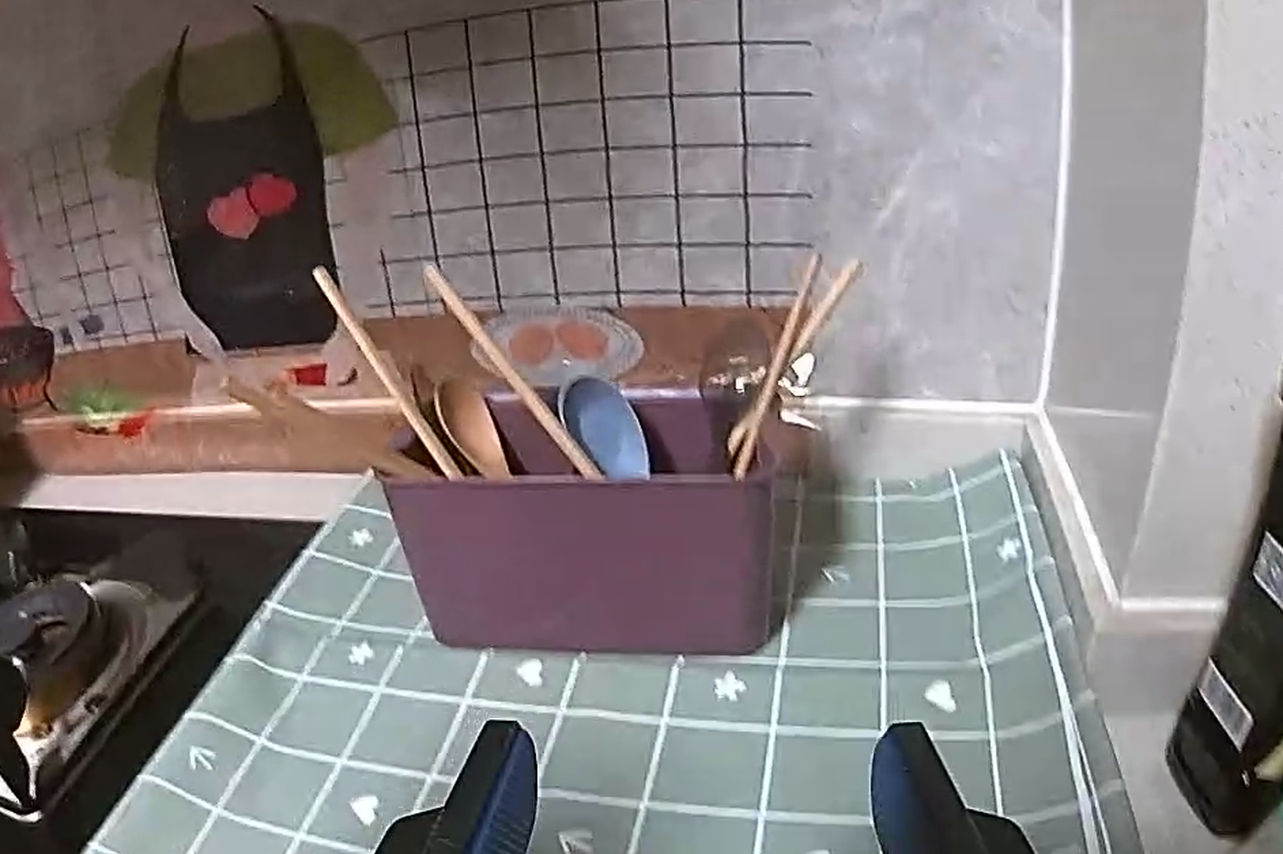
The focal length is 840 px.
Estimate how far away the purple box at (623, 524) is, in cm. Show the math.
Actual span ≈ 18.1 cm
Opposite edges: (396, 524), (774, 524)
Apparent span = 774 - 396 = 378 px
Distance from the camera = focal length · actual span / apparent span = 840 · 18.1 / 378 = 40.2 cm
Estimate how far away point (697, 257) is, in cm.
49.1
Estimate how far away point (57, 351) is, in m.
0.598
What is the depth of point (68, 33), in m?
0.430
